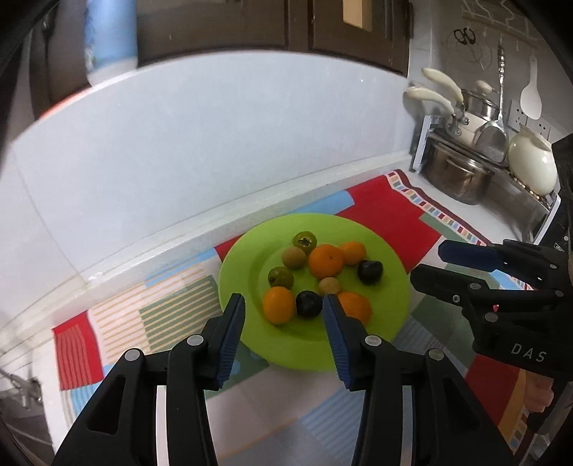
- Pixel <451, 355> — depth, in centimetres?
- About 17.2 cm.
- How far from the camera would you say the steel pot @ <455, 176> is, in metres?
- About 0.379 m.
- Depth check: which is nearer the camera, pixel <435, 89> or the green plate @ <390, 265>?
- The green plate @ <390, 265>.
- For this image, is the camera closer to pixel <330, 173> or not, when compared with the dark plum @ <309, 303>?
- No.
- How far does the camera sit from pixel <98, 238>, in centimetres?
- About 18.6 cm.
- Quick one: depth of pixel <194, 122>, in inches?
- About 7.4 in.
